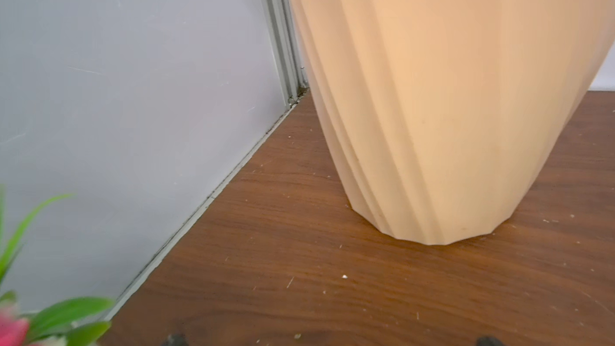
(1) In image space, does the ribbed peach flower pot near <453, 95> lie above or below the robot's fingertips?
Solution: Above.
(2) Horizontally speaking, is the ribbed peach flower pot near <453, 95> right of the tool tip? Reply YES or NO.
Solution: YES.
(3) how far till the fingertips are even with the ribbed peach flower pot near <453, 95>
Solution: 8.3 cm.
